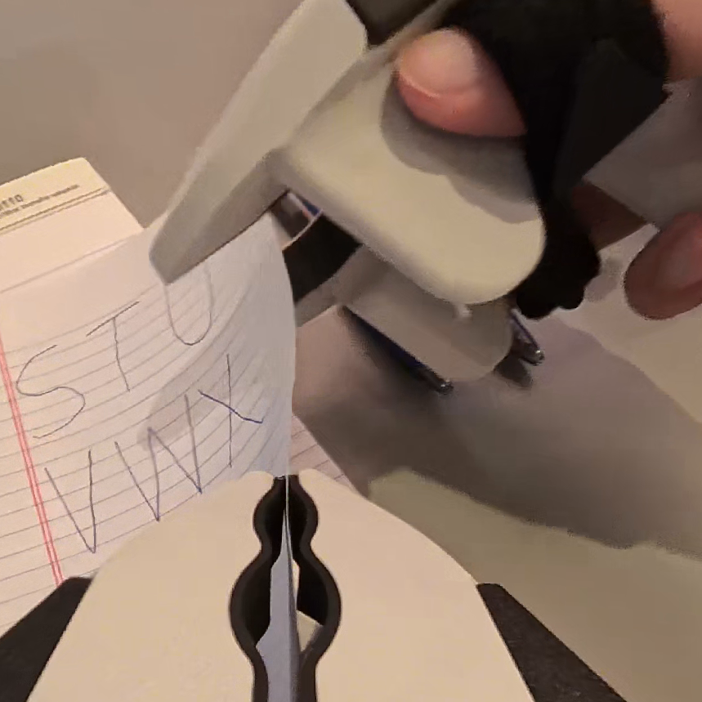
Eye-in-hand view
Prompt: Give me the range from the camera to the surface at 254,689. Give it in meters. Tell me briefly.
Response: The depth of the surface at 254,689 is 0.069 meters.

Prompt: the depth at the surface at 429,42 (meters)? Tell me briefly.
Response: Measured from the camera, the surface at 429,42 is 0.125 meters away.

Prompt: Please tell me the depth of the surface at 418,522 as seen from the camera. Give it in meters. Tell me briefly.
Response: The distance from the camera to the surface at 418,522 is 0.189 meters.

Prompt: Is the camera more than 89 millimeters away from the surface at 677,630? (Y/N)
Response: Y

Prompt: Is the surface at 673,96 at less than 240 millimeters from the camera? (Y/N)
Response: Y

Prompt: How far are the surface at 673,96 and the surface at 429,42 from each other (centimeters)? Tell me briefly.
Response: The Euclidean distance from the surface at 673,96 to the surface at 429,42 measures 5.0 centimeters.

